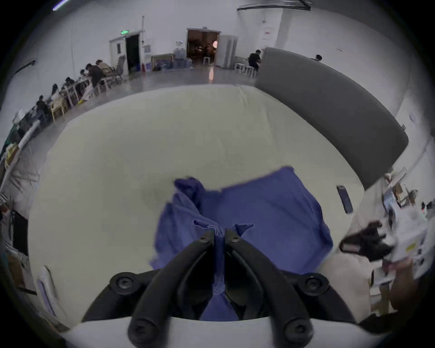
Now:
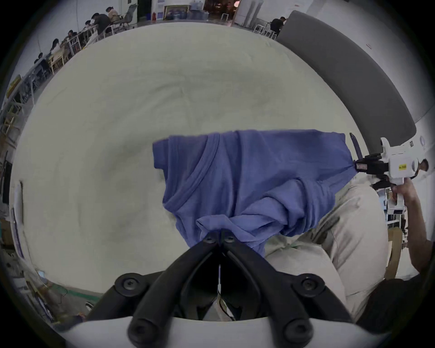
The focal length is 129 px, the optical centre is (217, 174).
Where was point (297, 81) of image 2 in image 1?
[272, 157]
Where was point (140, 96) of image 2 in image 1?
[130, 237]
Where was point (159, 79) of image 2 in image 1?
[139, 215]
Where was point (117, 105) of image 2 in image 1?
[116, 243]
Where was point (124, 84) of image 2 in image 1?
[114, 217]
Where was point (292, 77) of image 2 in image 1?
[267, 152]
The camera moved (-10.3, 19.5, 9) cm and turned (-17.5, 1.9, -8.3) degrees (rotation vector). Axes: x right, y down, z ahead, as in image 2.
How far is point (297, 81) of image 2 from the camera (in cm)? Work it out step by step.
Same point in image 1: (272, 157)
Lens distortion: too large to triangulate
Estimated depth ≈ 37.0 cm
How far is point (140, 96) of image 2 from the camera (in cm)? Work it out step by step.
Same point in image 1: (130, 237)
Lens distortion: too large to triangulate
Estimated depth ≈ 19.3 cm
